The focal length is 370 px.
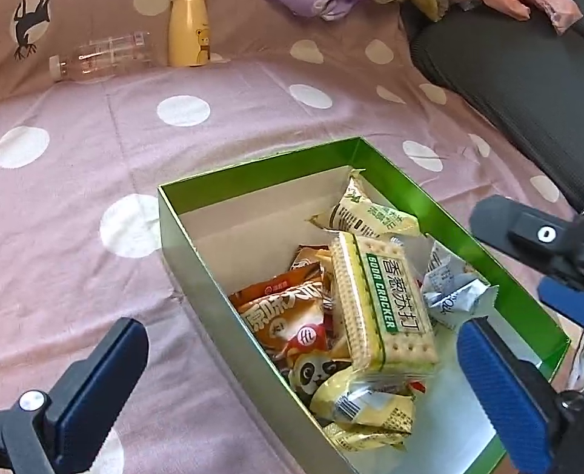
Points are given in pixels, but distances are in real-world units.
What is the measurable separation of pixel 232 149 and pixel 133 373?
0.33 metres

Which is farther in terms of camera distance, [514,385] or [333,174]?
[333,174]

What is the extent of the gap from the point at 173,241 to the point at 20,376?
155mm

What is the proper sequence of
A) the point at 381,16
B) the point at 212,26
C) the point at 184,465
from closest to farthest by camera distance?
the point at 184,465 < the point at 212,26 < the point at 381,16

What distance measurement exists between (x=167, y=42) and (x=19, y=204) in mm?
369

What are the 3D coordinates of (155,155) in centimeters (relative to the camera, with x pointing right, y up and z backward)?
(-14.6, 8.5, -37.0)

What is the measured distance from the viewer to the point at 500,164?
59.4 centimetres

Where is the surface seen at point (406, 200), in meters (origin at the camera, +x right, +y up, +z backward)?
(0.105, 0.033, -0.329)

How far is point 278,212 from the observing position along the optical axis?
352mm

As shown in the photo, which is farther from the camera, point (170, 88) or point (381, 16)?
point (381, 16)

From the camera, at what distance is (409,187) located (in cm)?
32.0

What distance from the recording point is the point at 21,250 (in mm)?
257

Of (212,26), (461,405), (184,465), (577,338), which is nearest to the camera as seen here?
(184,465)

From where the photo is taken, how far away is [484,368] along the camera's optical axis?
89mm

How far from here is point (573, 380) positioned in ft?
1.05

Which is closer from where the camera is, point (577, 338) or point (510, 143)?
point (577, 338)

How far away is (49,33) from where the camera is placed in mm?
406

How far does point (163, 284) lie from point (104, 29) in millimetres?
438

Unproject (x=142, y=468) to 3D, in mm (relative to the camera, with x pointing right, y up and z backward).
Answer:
(-93, -144, -183)

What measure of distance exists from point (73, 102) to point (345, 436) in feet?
1.56

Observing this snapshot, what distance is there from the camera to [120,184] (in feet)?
1.09

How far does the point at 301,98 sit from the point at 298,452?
468 mm

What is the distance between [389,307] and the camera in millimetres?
224
